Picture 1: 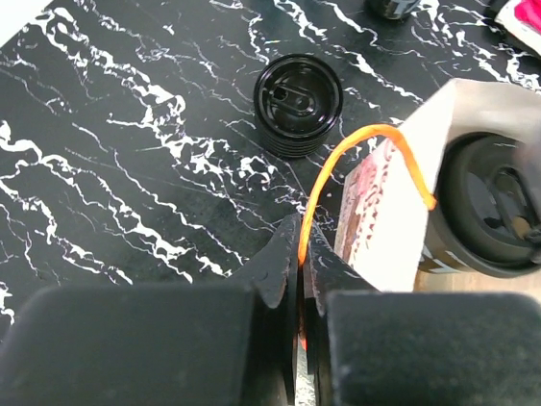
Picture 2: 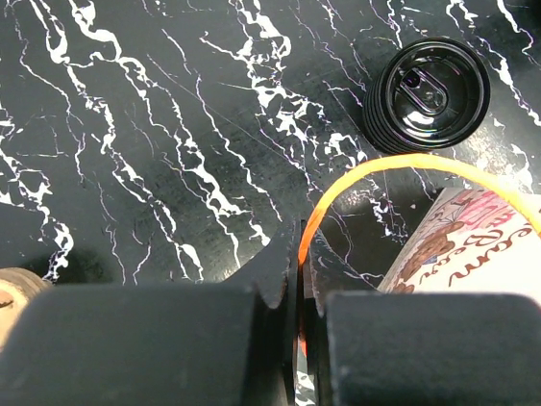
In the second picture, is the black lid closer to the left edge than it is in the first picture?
No.
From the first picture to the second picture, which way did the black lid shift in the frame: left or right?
Right.
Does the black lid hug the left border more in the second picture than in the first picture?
No.
